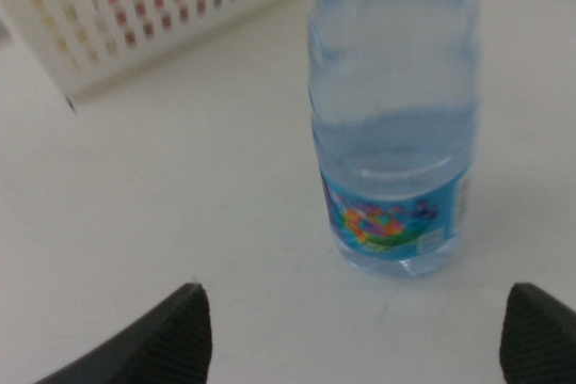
Moving forward 10 centimeters along where it's aimed, does the hand stay short of the dustbin near (129, 31)? Reply YES or NO.
YES
To center the dustbin near (129, 31) on the gripper's axis, what sideways and vertical motion is required? I need it in cm.
16.1 centimeters left, 6.1 centimeters up
